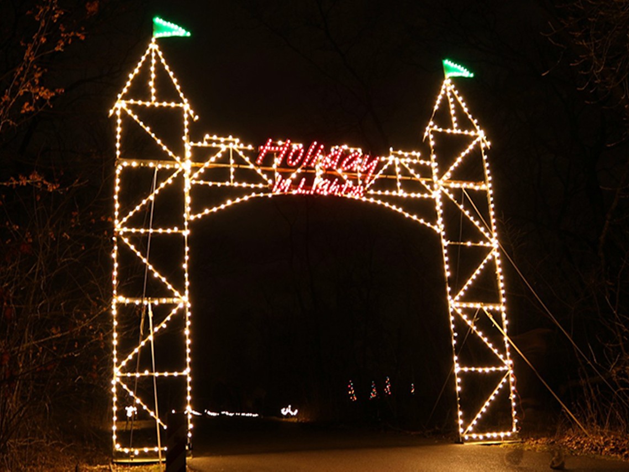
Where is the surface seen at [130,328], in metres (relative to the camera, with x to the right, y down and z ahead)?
(-5.06, 2.54, 20.04)

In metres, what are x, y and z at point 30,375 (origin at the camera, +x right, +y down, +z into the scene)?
(-2.85, 1.40, 7.32)

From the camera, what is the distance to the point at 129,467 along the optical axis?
9637 mm

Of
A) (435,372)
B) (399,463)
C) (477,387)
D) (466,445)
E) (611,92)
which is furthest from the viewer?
(435,372)

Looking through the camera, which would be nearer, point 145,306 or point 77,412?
point 145,306

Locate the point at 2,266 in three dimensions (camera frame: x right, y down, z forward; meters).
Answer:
(-3.22, 0.32, 7.53)

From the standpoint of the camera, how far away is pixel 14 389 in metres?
6.69

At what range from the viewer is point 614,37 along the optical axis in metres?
8.80

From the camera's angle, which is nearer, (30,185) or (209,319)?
(30,185)

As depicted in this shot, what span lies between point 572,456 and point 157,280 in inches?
557

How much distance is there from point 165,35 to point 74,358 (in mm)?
7225

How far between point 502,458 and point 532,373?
705 cm

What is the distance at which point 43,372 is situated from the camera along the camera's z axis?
756 centimetres

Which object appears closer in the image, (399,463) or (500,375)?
(399,463)

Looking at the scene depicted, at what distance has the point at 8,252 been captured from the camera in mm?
7164

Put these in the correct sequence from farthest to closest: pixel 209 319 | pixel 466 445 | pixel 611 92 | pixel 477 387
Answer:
pixel 209 319 → pixel 477 387 → pixel 611 92 → pixel 466 445

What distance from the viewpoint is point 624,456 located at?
960 centimetres

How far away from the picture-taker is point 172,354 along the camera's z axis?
29.8m

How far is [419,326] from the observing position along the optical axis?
26637mm

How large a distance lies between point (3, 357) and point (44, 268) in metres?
1.44

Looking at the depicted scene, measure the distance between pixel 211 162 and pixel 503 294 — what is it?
5.04 metres

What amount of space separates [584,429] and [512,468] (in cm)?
243

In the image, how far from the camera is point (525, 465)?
9.17 metres
